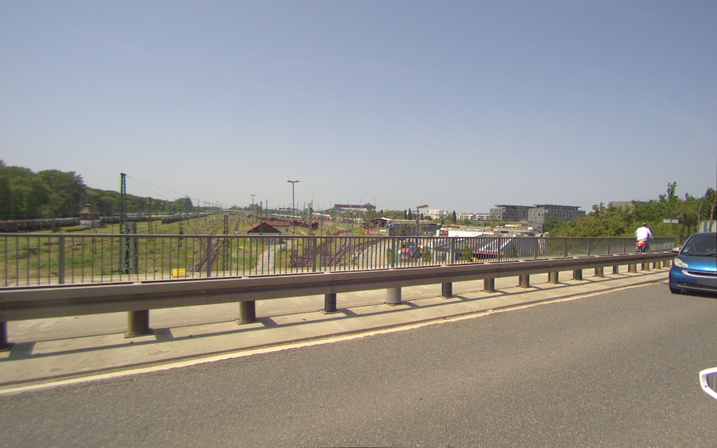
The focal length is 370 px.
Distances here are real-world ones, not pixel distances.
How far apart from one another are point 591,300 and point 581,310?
4.24ft

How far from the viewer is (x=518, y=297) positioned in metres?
7.57

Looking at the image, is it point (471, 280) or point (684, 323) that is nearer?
point (684, 323)

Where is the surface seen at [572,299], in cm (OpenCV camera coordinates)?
(446, 148, 777)

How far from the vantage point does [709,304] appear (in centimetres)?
742

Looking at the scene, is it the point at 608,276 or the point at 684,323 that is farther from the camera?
the point at 608,276

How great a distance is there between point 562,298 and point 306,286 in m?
5.64

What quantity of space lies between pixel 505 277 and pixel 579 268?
4.02 meters

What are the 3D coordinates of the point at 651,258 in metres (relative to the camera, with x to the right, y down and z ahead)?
(11.30, 1.18, 14.33)

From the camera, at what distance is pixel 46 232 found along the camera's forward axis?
6.17 metres

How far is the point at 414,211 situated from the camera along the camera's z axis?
80.9 feet

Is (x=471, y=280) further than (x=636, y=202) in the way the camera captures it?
No

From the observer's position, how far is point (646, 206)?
64.0 metres

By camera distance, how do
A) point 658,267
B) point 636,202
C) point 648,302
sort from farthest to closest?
point 636,202 > point 658,267 > point 648,302

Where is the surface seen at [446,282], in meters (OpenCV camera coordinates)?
(1.69, 1.07, 7.33)

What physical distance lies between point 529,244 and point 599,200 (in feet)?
203

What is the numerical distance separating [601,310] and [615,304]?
0.84 m

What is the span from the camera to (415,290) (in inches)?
300

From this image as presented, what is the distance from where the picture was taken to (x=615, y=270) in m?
11.8

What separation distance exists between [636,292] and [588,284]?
3.24 ft

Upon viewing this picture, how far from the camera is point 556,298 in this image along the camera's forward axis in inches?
301

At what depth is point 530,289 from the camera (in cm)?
826

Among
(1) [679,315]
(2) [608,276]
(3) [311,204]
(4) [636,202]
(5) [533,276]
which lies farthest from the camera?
(4) [636,202]
